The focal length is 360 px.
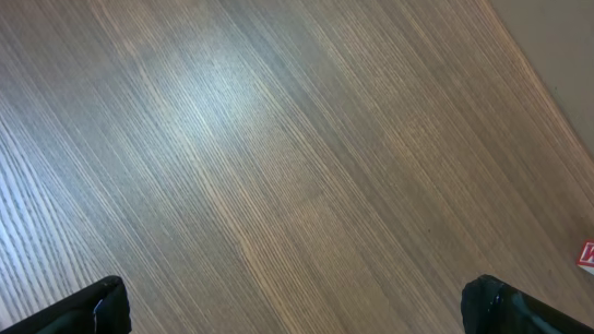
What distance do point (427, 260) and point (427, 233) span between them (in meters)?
0.027

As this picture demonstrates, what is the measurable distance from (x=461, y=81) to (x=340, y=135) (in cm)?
15.2

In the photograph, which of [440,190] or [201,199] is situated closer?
[201,199]

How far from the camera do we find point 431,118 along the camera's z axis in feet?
1.233

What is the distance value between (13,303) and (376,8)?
17.89 inches

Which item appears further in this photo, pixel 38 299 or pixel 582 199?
pixel 582 199

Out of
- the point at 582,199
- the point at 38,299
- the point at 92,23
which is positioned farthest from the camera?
the point at 582,199

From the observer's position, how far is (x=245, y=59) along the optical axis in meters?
0.365

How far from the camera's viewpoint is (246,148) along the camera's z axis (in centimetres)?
35.2

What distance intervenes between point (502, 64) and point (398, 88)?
12.9 cm

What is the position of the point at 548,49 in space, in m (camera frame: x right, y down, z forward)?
(0.291, -0.136, 0.402)

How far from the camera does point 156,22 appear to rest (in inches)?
14.19

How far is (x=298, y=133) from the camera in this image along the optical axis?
0.359 m

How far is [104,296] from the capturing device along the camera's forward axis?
3.32 inches

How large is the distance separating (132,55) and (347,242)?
0.928ft

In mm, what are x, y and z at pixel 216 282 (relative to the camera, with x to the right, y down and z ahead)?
(-75, 108, 332)

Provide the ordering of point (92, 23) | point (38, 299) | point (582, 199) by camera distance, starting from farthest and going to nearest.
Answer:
point (582, 199) > point (92, 23) > point (38, 299)

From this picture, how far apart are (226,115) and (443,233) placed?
25.1 centimetres

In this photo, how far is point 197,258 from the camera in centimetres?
33.4

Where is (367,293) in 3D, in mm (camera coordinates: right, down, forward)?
(69, 124, 344)

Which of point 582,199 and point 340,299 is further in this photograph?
point 582,199

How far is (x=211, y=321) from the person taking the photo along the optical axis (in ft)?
1.072

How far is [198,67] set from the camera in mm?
358
